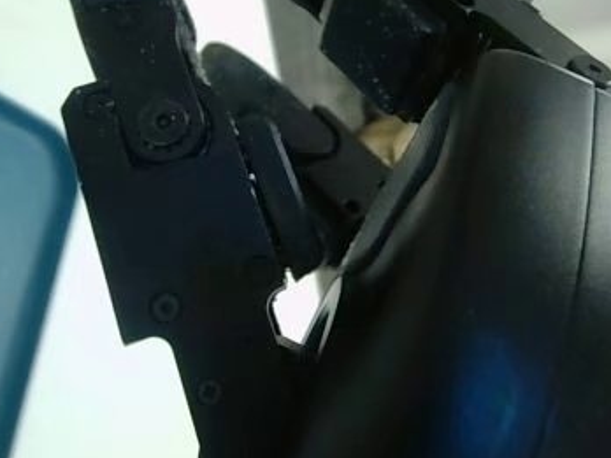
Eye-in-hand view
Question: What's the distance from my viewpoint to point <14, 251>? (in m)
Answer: 0.298 metres

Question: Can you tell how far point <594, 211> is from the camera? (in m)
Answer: 0.061 metres

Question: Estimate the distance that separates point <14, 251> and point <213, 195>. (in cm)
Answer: 26.9 centimetres

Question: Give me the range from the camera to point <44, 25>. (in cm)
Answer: 29.7 centimetres

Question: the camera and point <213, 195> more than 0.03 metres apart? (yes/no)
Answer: yes

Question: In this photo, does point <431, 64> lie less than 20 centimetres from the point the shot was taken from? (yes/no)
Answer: yes

